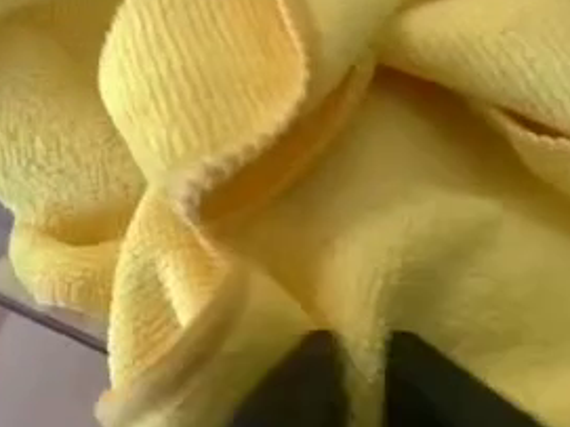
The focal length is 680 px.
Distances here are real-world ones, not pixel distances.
- point (425, 333) to point (329, 150) straight line: 3 cm
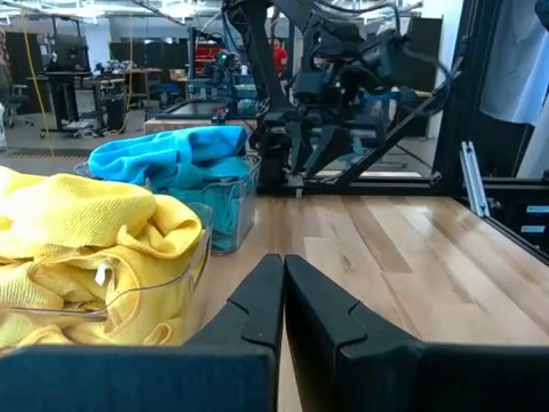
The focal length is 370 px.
- point (118, 317) to point (443, 102) straight line: 67 cm
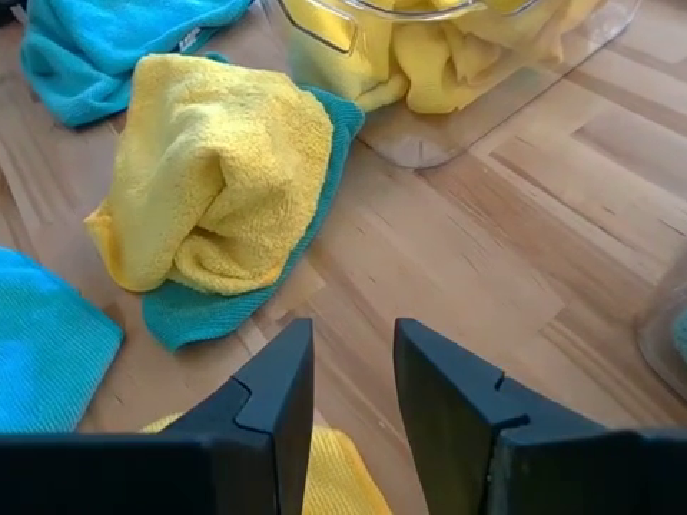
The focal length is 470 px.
- point (165, 143) to point (388, 76) straight line: 15 cm
